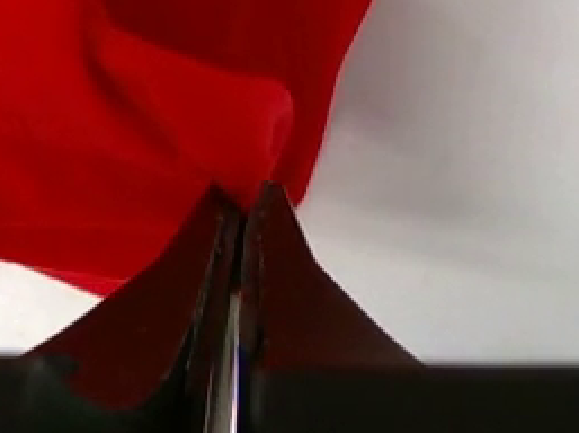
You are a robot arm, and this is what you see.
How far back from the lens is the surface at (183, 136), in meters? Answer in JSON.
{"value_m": 0.143}
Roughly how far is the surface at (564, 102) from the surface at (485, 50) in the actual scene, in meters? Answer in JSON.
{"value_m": 0.025}
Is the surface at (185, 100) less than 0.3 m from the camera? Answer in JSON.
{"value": true}
